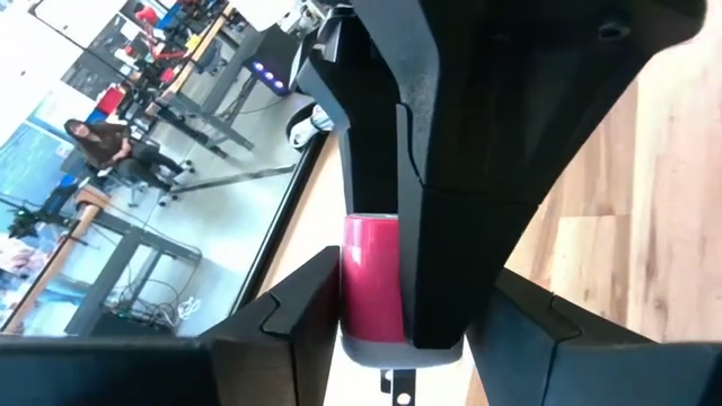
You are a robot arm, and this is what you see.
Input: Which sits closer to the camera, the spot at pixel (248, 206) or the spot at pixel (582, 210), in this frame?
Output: spot at pixel (582, 210)
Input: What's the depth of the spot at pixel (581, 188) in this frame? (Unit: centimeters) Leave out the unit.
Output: 26.8
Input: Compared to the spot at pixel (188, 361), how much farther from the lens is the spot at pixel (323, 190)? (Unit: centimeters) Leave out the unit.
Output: 48.6
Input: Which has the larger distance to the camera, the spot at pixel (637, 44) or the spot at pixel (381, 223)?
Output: spot at pixel (381, 223)
